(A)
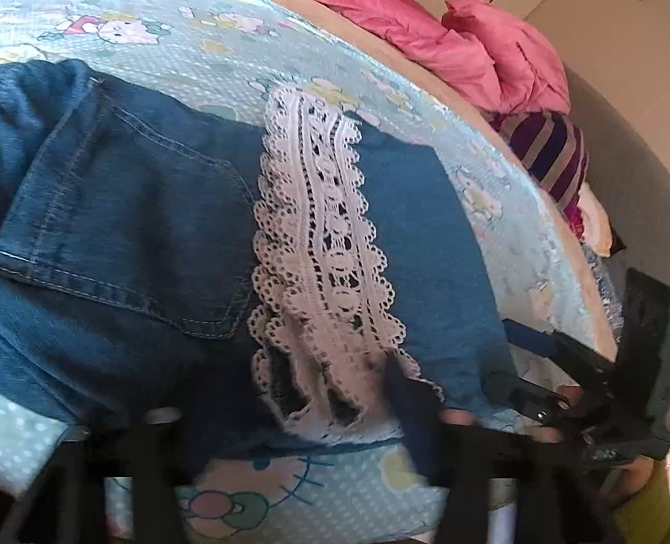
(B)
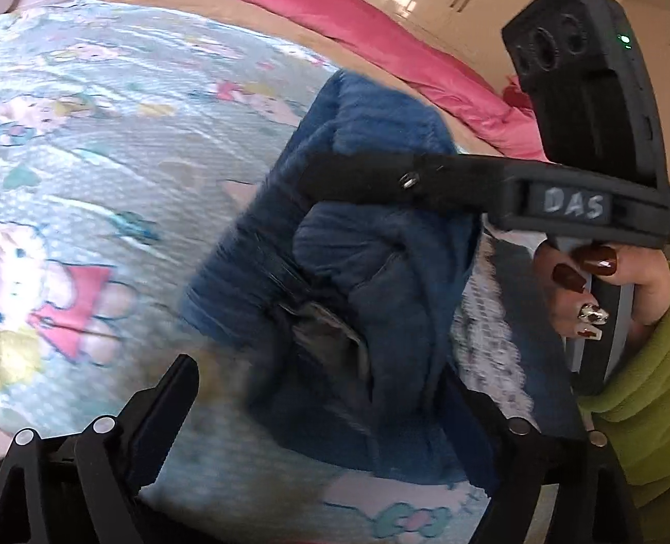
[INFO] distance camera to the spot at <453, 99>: 30in
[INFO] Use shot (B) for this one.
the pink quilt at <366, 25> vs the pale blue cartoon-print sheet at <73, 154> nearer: the pale blue cartoon-print sheet
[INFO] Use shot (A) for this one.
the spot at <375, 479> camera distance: 5in
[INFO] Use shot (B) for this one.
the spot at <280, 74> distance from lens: 15in
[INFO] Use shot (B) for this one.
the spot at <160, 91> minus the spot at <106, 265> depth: 4in
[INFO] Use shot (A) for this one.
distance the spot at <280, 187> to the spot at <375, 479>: 6in
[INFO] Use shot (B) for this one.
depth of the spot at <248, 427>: 5in
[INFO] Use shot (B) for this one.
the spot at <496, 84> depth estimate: 84in
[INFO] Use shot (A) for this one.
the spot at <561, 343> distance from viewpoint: 8in
